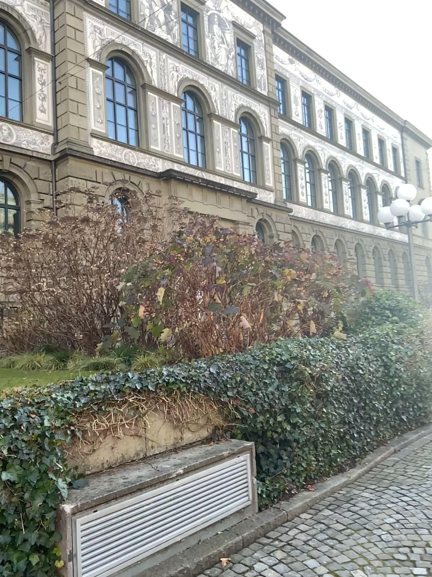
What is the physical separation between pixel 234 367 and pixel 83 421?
1565 mm

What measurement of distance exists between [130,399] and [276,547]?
144cm

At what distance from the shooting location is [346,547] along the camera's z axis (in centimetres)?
329

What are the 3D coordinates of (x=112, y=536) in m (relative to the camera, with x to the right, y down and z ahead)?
(-0.61, 1.51, 2.85)

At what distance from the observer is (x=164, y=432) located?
3.73 meters

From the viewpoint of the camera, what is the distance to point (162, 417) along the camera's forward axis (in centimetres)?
372

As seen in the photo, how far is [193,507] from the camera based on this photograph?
339 cm

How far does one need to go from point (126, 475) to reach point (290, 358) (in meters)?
2.27

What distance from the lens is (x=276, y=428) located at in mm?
4395

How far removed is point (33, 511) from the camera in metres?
2.57

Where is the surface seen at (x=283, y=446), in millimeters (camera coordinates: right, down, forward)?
(638, 1526, 4469)

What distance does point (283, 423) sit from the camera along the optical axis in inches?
173

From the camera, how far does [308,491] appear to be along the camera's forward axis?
167 inches

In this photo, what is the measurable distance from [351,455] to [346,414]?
41cm

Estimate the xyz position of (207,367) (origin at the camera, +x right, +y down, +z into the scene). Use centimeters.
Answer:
(-7, 74, 417)

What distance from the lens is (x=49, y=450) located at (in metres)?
2.73
